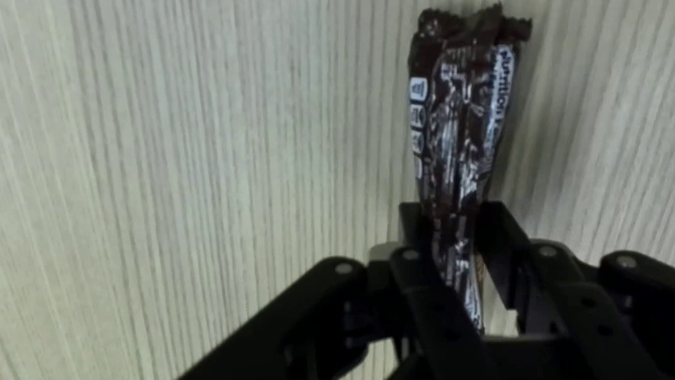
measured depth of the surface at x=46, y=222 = 231 mm
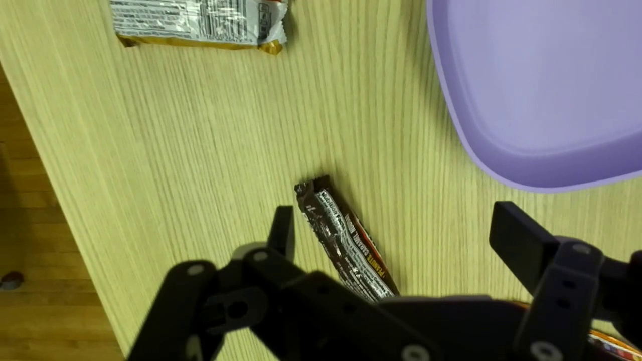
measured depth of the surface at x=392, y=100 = 258 mm
